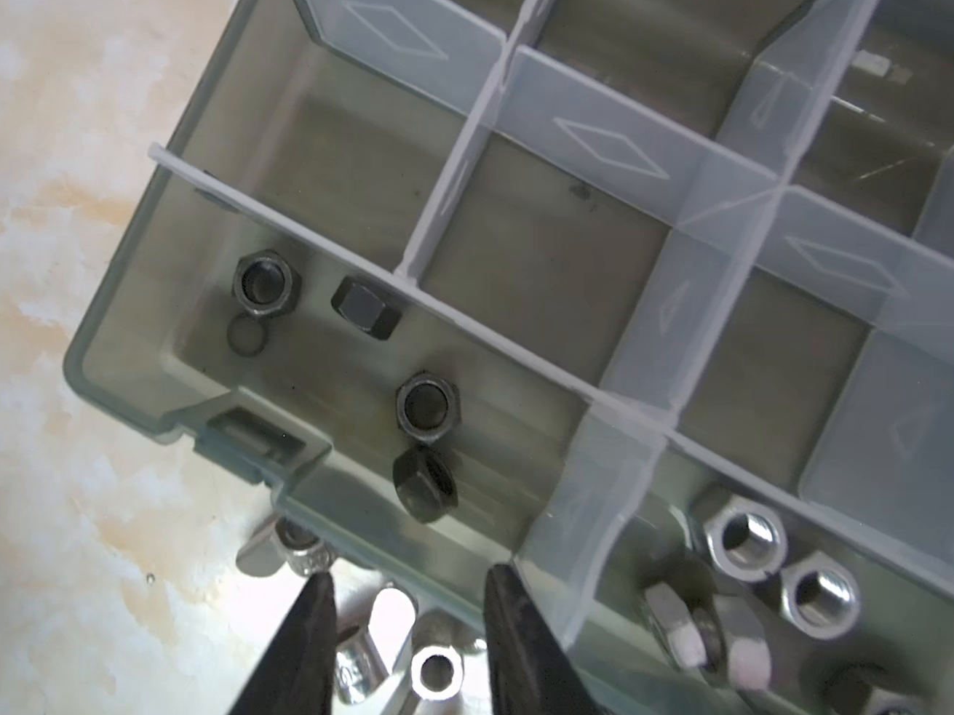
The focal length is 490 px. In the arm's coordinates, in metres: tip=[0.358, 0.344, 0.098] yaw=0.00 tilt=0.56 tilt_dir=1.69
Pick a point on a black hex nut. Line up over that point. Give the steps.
Black hex nut: at (426, 486)
Spot straight below the gripper: (431, 516)
Gap right in the image ≈ -0.002 m
Gap up in the image ≈ 0.009 m
Image right, in the arm's axes = (cos(yaw), sin(yaw)) = (cos(0.00), sin(0.00)) = (1.000, 0.000)
Image up, in the arm's axes = (-sin(yaw), cos(yaw)) = (0.000, 1.000)
Move = gap right × image right + gap up × image up = -0.002 × (1.000, 0.000) + 0.009 × (0.000, 1.000) = (-0.002, 0.009) m
New position = tip + move = (0.358, 0.344) + (-0.002, 0.009) = (0.356, 0.353) m
Distance to move = √((-0.002)² + 0.009²) = 0.009 m
Lined up before the move (within 0.02 m)? 0.009 < 0.02, so yes
